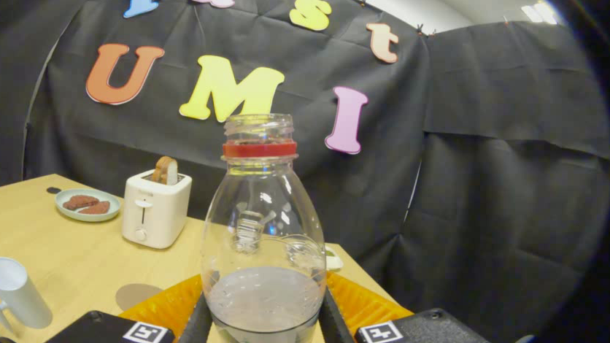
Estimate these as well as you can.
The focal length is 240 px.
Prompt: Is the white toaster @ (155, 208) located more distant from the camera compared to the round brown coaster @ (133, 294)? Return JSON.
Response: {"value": true}

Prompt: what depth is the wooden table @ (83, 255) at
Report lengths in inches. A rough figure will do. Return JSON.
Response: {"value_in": 11}

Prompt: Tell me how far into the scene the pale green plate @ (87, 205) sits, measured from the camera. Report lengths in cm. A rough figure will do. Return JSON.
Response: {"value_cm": 47}

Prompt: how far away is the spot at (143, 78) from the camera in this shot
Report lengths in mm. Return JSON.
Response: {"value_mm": 712}

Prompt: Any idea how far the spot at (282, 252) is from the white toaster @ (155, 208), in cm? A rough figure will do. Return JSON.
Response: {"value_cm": 45}

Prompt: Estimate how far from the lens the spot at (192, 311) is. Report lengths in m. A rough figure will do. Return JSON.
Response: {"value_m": 0.08}

